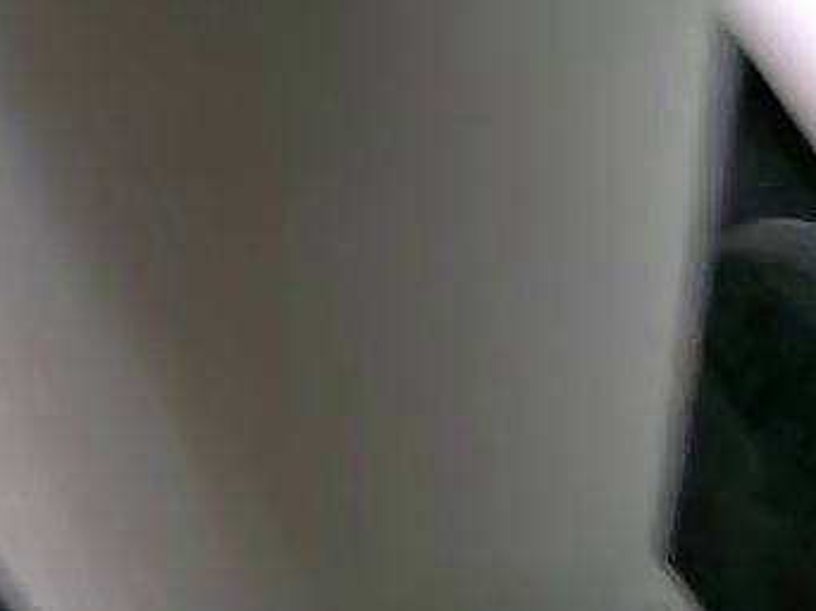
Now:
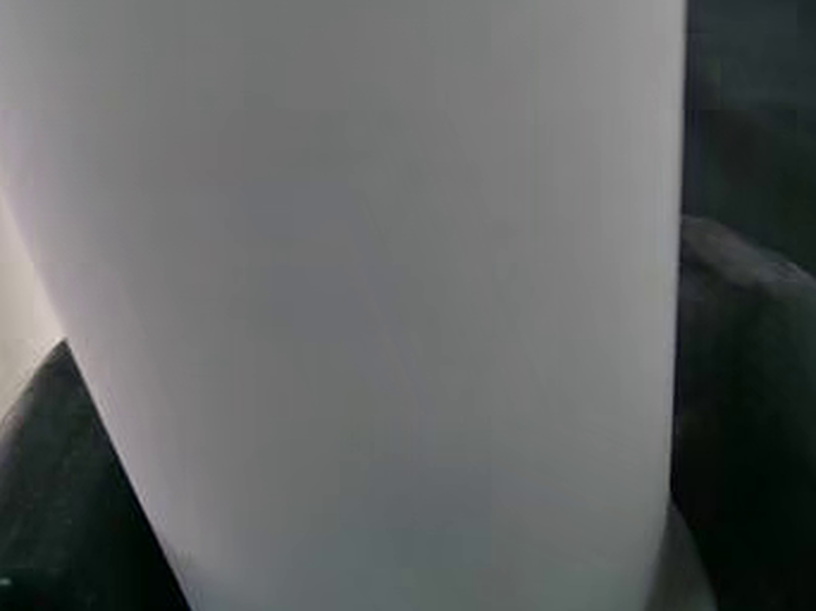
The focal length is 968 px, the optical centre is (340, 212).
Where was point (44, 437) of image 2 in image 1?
on the gripper
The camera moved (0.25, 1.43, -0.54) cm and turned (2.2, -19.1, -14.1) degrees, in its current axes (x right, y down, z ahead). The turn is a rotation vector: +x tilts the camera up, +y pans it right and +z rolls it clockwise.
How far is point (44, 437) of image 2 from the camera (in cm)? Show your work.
In image 1: it moves with the camera, so can't triangulate
Depth by eye ≈ 6.4 cm
